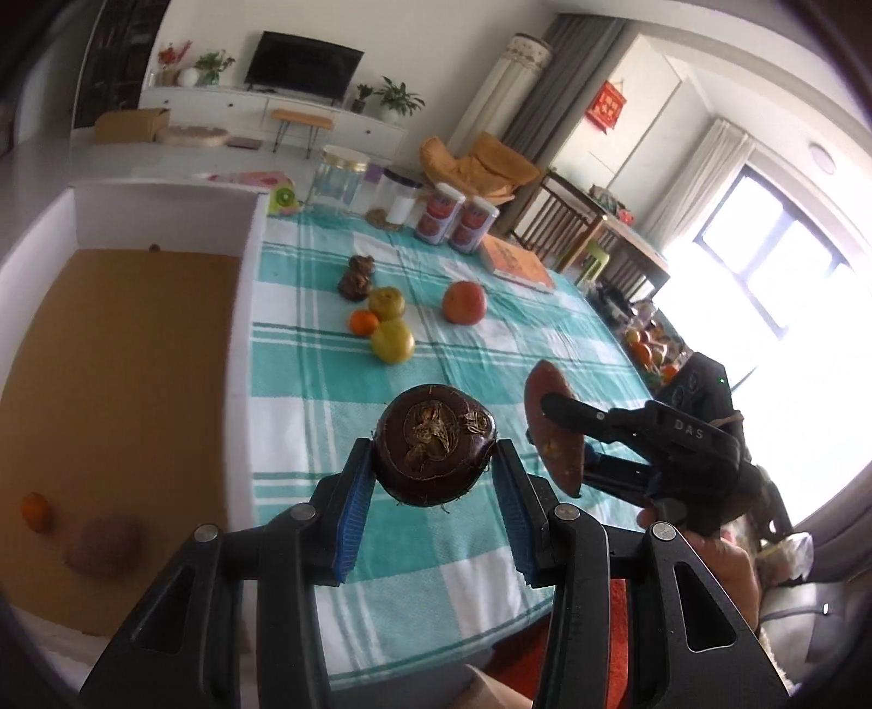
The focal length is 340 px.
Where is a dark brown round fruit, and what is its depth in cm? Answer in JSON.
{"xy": [434, 434], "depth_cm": 11.0}
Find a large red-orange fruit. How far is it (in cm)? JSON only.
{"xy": [464, 301], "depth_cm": 48.3}
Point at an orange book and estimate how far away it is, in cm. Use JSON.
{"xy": [516, 264], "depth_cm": 75.4}
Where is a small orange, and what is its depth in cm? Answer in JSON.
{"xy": [361, 323], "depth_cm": 39.6}
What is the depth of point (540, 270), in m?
0.810
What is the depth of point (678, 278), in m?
2.659
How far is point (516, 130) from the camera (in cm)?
229.8
